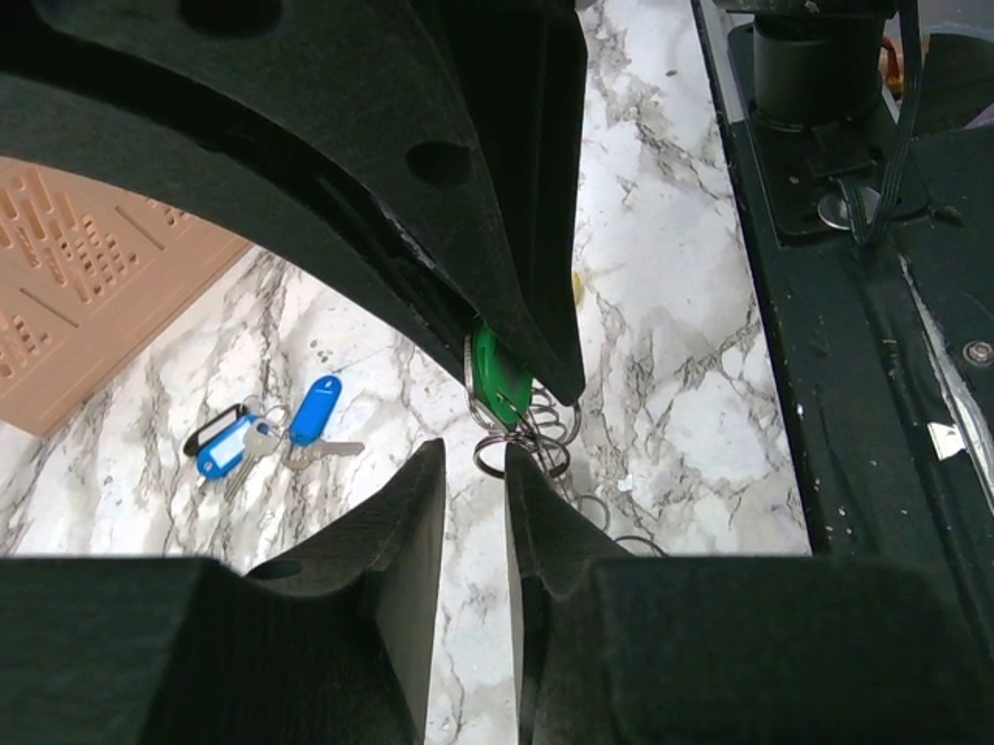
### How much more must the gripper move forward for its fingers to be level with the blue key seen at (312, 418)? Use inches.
~5.3 inches

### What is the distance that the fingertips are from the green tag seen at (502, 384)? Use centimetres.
~3.4 centimetres

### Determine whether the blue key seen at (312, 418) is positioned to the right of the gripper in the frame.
No

